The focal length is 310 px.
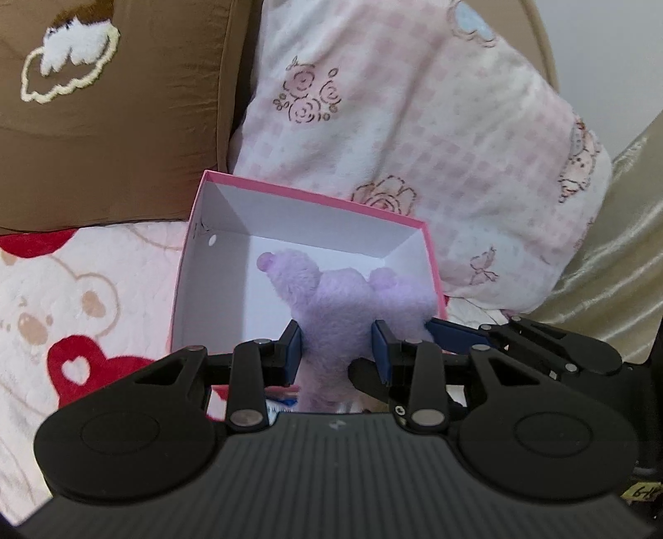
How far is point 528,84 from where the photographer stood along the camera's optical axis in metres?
0.295

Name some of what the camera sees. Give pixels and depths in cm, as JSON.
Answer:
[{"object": "soft purple plush toy", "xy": [343, 299], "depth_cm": 13.9}]

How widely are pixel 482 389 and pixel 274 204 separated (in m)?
0.311

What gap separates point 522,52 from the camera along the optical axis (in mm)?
303

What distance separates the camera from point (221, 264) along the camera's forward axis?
0.369m

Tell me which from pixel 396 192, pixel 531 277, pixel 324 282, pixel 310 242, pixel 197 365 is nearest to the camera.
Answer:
pixel 197 365

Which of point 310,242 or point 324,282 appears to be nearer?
point 324,282

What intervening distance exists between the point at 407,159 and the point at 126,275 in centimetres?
36.3

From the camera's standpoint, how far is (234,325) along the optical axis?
0.331 m

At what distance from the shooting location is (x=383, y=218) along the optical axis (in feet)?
1.249

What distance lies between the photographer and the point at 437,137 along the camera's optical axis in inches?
13.20

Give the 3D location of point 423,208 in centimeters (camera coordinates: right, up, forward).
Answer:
(12.1, 6.4, 40.6)

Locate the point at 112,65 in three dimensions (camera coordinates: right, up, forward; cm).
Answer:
(-21.2, 18.2, 19.6)

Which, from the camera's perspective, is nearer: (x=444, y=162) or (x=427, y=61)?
(x=427, y=61)

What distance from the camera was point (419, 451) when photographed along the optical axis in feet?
0.163

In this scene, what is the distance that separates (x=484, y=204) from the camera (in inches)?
15.82

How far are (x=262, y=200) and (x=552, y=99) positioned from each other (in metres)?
0.415

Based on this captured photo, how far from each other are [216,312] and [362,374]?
9.71 inches
